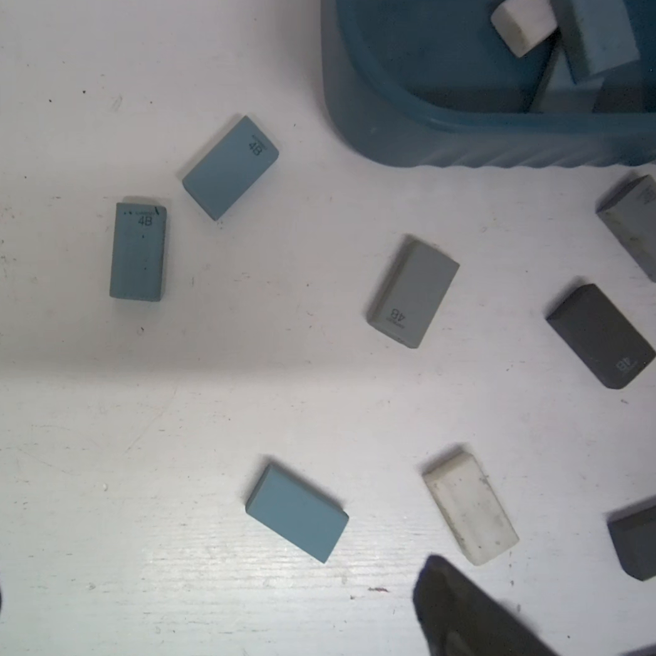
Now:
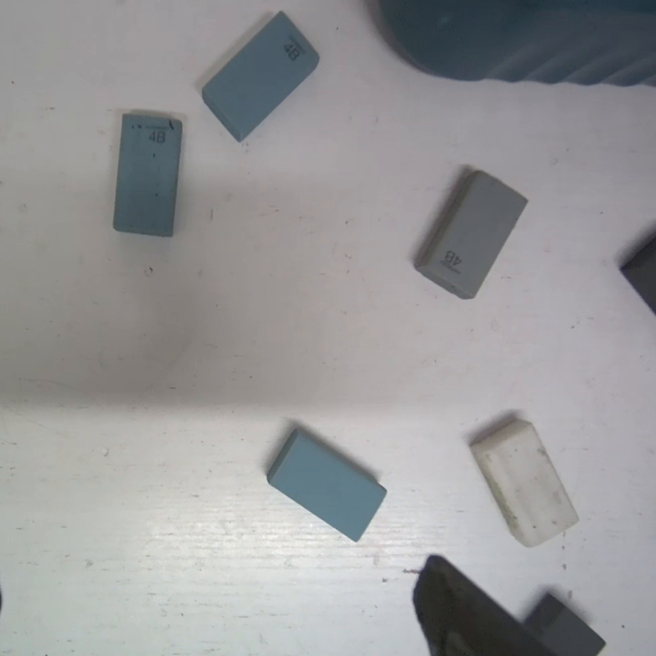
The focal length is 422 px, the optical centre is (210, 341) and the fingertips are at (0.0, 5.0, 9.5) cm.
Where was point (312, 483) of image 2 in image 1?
[284, 512]
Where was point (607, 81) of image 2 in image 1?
[522, 164]
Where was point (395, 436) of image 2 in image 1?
[356, 468]
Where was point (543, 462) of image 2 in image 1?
[485, 489]
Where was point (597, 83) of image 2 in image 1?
[514, 166]
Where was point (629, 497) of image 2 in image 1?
[567, 519]
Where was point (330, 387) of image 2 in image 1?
[298, 426]
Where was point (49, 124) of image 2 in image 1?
[55, 211]
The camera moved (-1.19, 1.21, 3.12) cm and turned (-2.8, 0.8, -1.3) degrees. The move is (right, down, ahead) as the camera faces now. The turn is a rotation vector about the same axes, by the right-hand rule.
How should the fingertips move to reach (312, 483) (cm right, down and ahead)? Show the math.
In image 1: (284, 512)
Lens distortion: small
With the camera's turn undone = (284, 512) rotated by (2.8, -0.8, 1.3) degrees = (273, 490)
Shift in x = 273 − 312 = -39 px
Pixels from centre = 273 − 210 = 63 px
Depth = (focal length × move right − pixels from centre × move ahead) ÷ shift = (422 × (-1.19) − 63 × 3.12) ÷ (-39) = (-502.18 − 196.56) ÷ (-39) = -698.74 ÷ (-39) = 17.9 cm
Right of the camera ≈ 4.3 cm
Down from the camera ≈ 5.6 cm
Offset = (right, down, depth) − fingertips = (4.3, 5.6, 17.9) − (0.0, 5.0, 9.5) = (4.3, 0.6, 8.4) cm
Between the fingers? no
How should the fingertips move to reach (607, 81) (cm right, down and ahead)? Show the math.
In image 1: (522, 164)
Lens distortion: small
With the camera's turn undone = (522, 164) rotated by (2.8, -0.8, 1.3) degrees = (524, 148)
Shift in x = 524 − 607 = -83 px
Pixels from centre = 524 − 210 = 314 px
Depth = (focal length × move right − pixels from centre × move ahead) ÷ shift = (422 × (-1.19) − 314 × 3.12) ÷ (-83) = (-502.18 − 979.68) ÷ (-83) = -1481.86 ÷ (-83) = 17.9 cm
Right of the camera ≈ 16.9 cm
Down from the camera ≈ -10.4 cm
Offset = (right, down, depth) − fingertips = (16.9, -10.4, 17.9) − (0.0, 5.0, 9.5) = (16.9, -15.4, 8.4) cm
Between the fingers? no
